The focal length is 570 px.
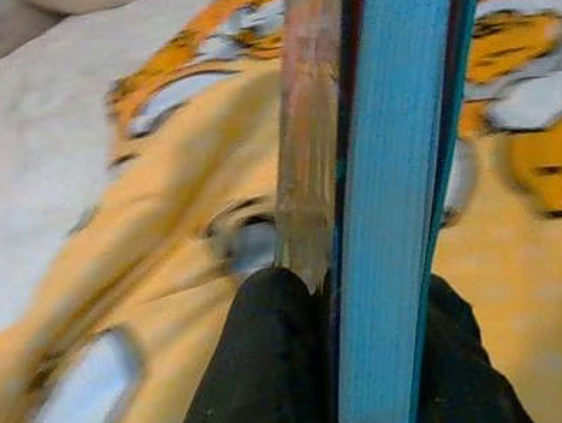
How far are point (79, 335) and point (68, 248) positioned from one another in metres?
0.076

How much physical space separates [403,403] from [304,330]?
0.052 feet

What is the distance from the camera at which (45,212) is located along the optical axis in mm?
600

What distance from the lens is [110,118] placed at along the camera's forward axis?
2.313 ft

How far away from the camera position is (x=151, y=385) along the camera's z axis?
0.871 ft

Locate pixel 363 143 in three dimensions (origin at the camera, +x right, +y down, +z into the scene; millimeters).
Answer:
(9, -7, 61)

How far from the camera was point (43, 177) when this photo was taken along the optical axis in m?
0.688

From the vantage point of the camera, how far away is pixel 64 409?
0.909ft

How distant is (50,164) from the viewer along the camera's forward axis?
2.344 feet

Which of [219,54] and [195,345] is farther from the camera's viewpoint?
[219,54]

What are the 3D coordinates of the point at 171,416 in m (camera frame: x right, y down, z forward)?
(-0.049, 0.093, 0.254)

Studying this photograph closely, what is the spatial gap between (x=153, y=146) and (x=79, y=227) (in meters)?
0.075

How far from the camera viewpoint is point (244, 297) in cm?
8.0

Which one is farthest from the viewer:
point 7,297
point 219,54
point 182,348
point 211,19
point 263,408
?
point 211,19

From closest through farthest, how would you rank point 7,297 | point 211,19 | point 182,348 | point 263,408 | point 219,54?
point 263,408
point 182,348
point 7,297
point 219,54
point 211,19

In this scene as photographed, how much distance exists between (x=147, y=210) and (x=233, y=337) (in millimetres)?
300

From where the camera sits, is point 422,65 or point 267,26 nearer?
point 422,65

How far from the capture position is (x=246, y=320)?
0.074 m

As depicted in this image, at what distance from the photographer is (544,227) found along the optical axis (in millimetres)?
293

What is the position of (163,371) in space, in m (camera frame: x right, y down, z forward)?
(-0.056, 0.076, 0.271)

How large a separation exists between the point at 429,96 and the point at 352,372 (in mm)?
31

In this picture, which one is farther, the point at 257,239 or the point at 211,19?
the point at 211,19

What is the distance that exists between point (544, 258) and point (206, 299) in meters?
0.172
